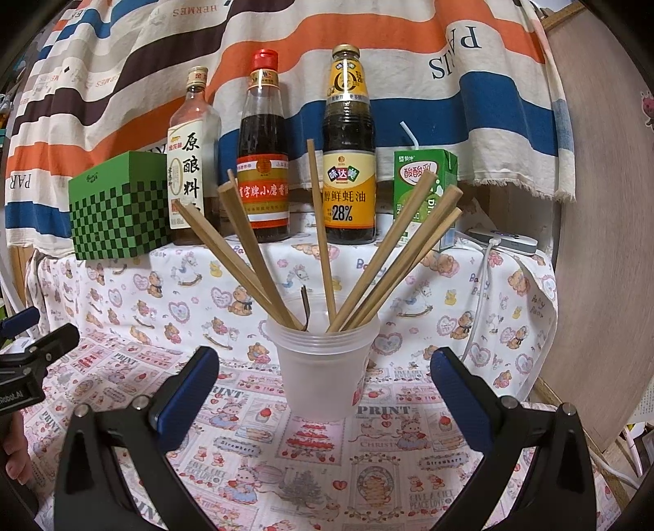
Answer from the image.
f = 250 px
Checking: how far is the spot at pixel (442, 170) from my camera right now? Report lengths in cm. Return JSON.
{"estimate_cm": 21.7}
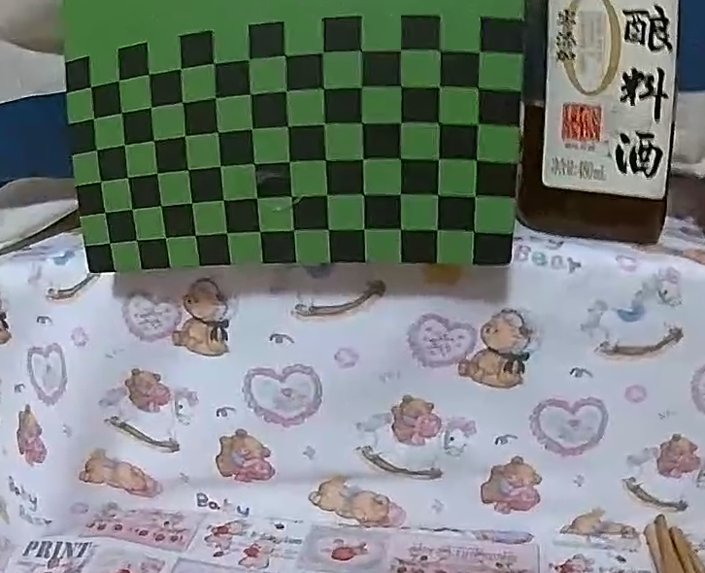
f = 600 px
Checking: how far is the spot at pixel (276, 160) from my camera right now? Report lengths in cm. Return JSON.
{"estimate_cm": 21.7}
